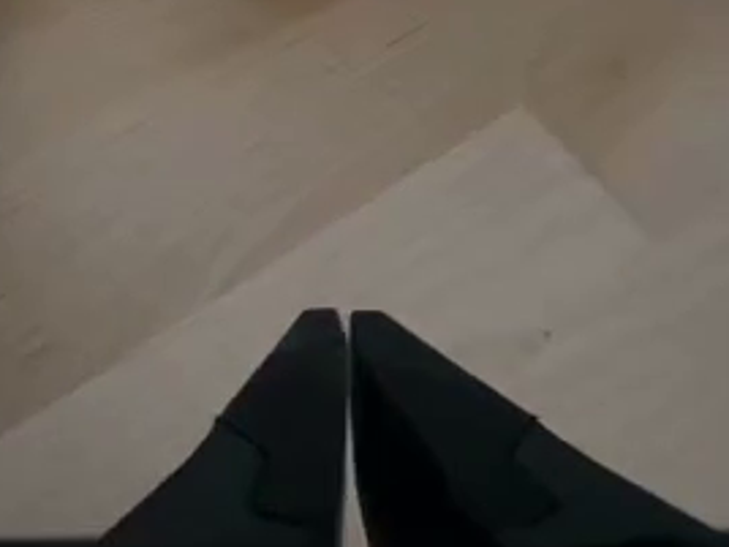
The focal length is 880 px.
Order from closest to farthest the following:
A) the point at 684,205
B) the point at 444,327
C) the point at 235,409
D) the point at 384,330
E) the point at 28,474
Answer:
the point at 235,409, the point at 384,330, the point at 28,474, the point at 444,327, the point at 684,205

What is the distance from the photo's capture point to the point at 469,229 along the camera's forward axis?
0.606 feet

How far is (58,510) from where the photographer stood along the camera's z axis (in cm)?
13.6

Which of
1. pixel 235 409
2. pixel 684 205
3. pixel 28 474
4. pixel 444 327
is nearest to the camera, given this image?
pixel 235 409

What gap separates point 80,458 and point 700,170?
0.154m

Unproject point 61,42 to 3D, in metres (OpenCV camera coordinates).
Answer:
(-0.061, -0.046, 0.168)

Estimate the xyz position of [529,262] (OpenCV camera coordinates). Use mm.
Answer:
(33, -3, 187)

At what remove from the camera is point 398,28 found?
0.200m

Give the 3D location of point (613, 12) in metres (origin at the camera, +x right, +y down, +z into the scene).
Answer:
(0.063, -0.067, 0.227)

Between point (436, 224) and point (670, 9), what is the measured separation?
0.336 feet

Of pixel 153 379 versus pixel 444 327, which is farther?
pixel 444 327

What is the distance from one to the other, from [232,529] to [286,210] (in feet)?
0.381

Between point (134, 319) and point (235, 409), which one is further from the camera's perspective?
point (134, 319)

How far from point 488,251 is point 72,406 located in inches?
3.46

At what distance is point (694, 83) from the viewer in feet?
0.741

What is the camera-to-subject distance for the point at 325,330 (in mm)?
101

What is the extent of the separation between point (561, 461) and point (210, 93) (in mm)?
125

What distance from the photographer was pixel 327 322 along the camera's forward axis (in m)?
0.105

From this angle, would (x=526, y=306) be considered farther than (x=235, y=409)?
Yes

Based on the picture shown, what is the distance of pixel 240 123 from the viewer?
6.90 inches

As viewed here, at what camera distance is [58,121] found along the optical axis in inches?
6.36

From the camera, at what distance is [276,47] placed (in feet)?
0.610
